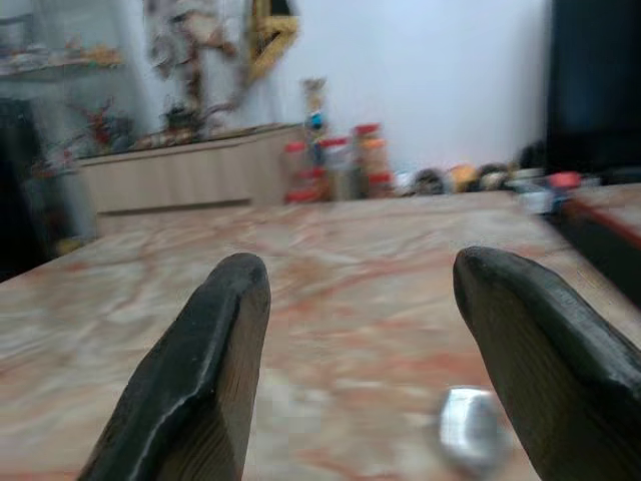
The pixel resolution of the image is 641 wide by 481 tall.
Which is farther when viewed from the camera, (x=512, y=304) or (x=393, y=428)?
(x=393, y=428)

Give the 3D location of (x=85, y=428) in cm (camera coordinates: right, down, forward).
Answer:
(-18.4, 14.7, 31.4)

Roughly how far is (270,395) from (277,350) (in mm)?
64

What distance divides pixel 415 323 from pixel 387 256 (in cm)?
19.5

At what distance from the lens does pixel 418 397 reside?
29.8 cm

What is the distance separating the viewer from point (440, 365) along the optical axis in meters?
0.33

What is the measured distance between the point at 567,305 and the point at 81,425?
367 millimetres

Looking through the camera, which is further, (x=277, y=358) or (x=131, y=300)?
(x=131, y=300)

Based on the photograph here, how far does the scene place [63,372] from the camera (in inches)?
15.56

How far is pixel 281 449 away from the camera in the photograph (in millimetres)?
268

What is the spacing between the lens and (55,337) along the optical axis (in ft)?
1.54

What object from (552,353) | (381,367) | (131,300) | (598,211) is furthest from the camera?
(598,211)

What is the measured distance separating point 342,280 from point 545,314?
459mm

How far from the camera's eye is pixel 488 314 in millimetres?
87

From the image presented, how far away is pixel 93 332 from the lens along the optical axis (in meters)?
0.47

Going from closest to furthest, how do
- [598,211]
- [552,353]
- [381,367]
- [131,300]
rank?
[552,353] → [381,367] → [131,300] → [598,211]

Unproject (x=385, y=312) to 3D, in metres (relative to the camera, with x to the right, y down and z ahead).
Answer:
(0.067, 0.077, 0.429)

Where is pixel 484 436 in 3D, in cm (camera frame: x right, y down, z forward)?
(9.6, 11.6, 23.8)

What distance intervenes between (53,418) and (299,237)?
18.23 inches

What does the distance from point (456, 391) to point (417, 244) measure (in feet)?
1.20

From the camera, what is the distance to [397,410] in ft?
0.95

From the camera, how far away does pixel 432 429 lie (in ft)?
0.88

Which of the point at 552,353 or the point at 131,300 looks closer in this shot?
the point at 552,353
